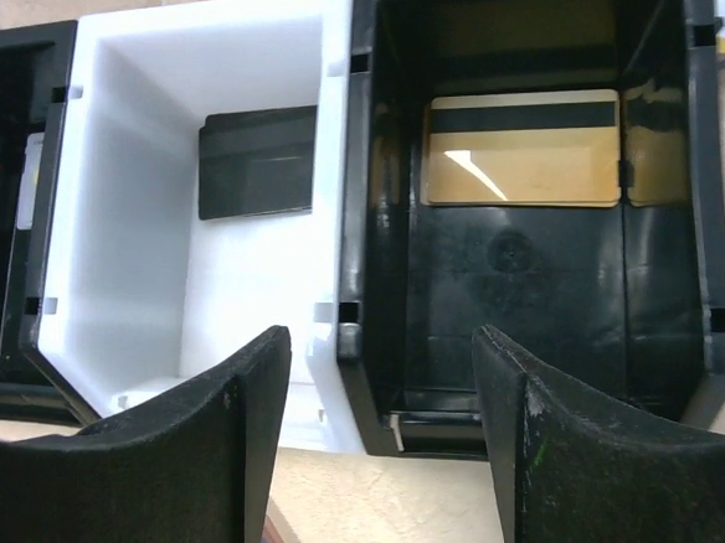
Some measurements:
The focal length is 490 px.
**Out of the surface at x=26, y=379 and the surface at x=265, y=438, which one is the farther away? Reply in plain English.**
Of the surface at x=26, y=379 and the surface at x=265, y=438, the one sitting further away is the surface at x=26, y=379.

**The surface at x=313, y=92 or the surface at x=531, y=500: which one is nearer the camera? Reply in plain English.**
Comparing how far the surface at x=313, y=92 and the surface at x=531, y=500 are from the camera, the nearer is the surface at x=531, y=500.

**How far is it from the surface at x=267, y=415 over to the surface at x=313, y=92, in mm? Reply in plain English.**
From the surface at x=267, y=415 to the surface at x=313, y=92 it is 175 mm.

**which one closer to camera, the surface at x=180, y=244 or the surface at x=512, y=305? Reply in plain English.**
In this photo, of the surface at x=180, y=244 and the surface at x=512, y=305, the one closer to the camera is the surface at x=512, y=305.

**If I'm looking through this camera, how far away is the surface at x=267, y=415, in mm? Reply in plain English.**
The surface at x=267, y=415 has a depth from the camera of 118 mm.

